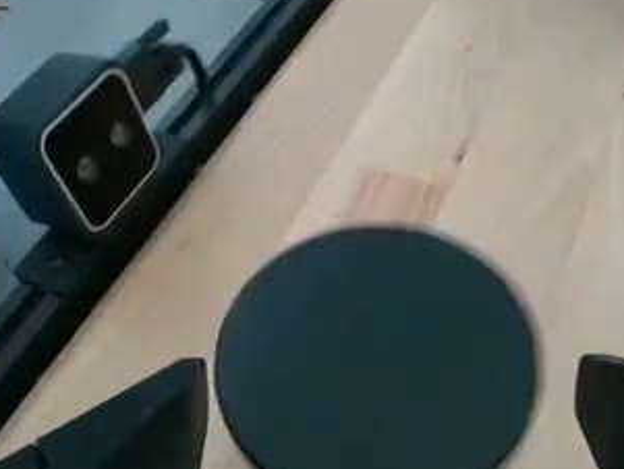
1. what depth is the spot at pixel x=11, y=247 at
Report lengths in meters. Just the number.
1.379
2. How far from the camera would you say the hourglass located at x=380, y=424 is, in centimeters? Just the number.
8.9
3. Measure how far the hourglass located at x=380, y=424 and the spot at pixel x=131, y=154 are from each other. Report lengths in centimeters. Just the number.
17.6
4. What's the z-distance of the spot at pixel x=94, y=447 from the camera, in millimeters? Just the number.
73
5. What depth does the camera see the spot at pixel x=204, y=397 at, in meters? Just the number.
0.106
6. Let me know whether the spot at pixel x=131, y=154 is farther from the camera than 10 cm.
yes
